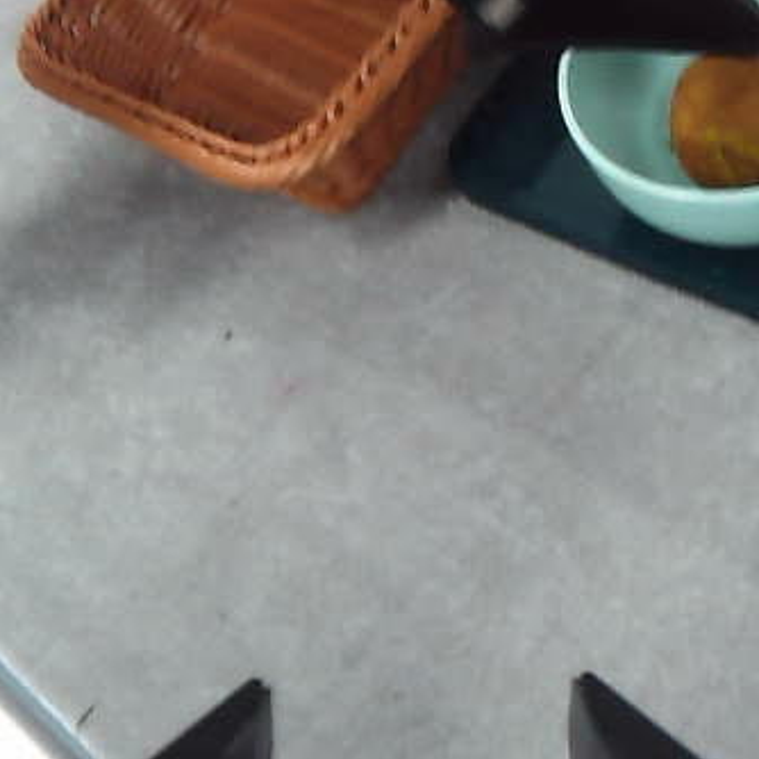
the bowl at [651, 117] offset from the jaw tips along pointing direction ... 0.28 m
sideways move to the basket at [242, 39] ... left 0.08 m
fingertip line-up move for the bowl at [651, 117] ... right 0.08 m, then up 0.06 m
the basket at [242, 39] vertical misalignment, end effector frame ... up 0.08 m
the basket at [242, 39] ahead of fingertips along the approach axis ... 0.41 m
